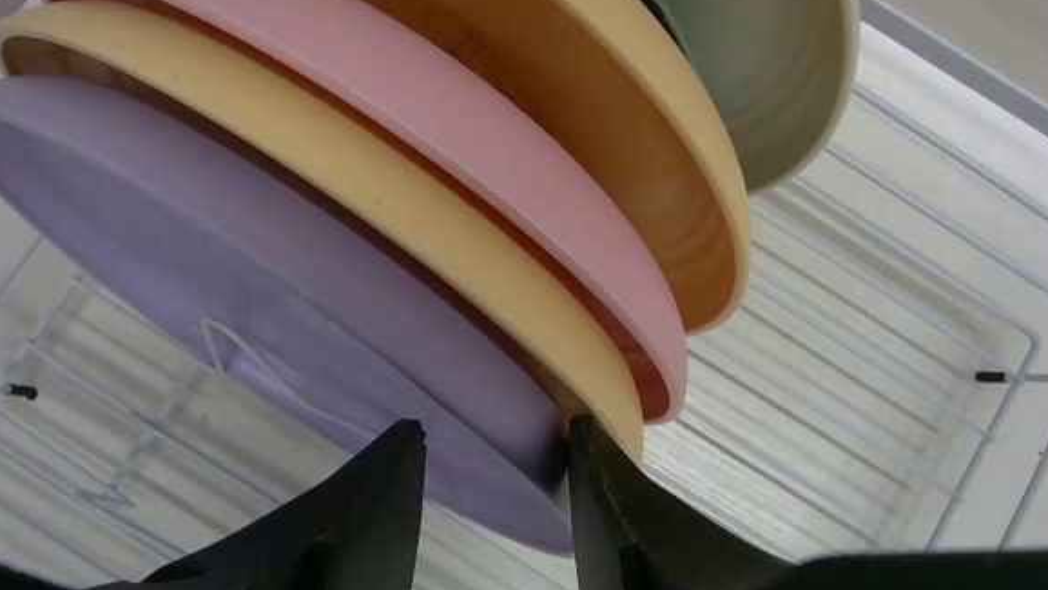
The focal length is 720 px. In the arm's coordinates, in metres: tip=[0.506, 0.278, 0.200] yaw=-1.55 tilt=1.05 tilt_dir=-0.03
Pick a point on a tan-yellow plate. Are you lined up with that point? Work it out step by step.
Tan-yellow plate: at (131, 49)
Where the gripper would land if lowered straight down: (495, 433)
Error right in the picture ≈ -0.060 m
Error up in the picture ≈ 0.058 m
Picture right, in the arm's axes = (cos(yaw), sin(yaw)) = (cos(-1.55), sin(-1.55)) = (0.021, -1.000)
Picture up, in the arm's axes = (-sin(yaw), cos(yaw)) = (1.000, 0.021)
Move = error right × picture right + error up × picture up = -0.060 × (0.021, -1.000) + 0.058 × (1.000, 0.021) = (0.057, 0.061) m
Goal = tip + move = (0.506, 0.278) + (0.057, 0.061) = (0.563, 0.339) m
Distance to move = √(0.057² + 0.061²) = 0.083 m
Lined up (within 0.02 m)? 0.083 ≥ 0.02, so no
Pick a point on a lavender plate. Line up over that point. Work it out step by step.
Lavender plate: at (213, 231)
Where the gripper would land if lowered straight down: (495, 433)
Error right in the picture ≈ -0.044 m
Error up in the picture ≈ 0.028 m
Picture right, in the arm's axes = (cos(yaw), sin(yaw)) = (cos(-1.55), sin(-1.55)) = (0.021, -1.000)
Picture up, in the arm's axes = (-sin(yaw), cos(yaw)) = (1.000, 0.021)
Move = error right × picture right + error up × picture up = -0.044 × (0.021, -1.000) + 0.028 × (1.000, 0.021) = (0.027, 0.045) m
Goal = tip + move = (0.506, 0.278) + (0.027, 0.045) = (0.533, 0.323) m
Distance to move = √(0.027² + 0.045²) = 0.052 m
Already lined up (within 0.02 m)? 0.052 ≥ 0.02, so no
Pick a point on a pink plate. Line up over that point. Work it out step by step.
Pink plate: at (296, 19)
Where the gripper would land if lowered straight down: (495, 433)
Error right in the picture ≈ -0.034 m
Error up in the picture ≈ 0.064 m
Picture right, in the arm's axes = (cos(yaw), sin(yaw)) = (cos(-1.55), sin(-1.55)) = (0.021, -1.000)
Picture up, in the arm's axes = (-sin(yaw), cos(yaw)) = (1.000, 0.021)
Move = error right × picture right + error up × picture up = -0.034 × (0.021, -1.000) + 0.064 × (1.000, 0.021) = (0.063, 0.035) m
Goal = tip + move = (0.506, 0.278) + (0.063, 0.035) = (0.569, 0.313) m
Distance to move = √(0.063² + 0.035²) = 0.072 m
Already lined up (within 0.02 m)? 0.072 ≥ 0.02, so no
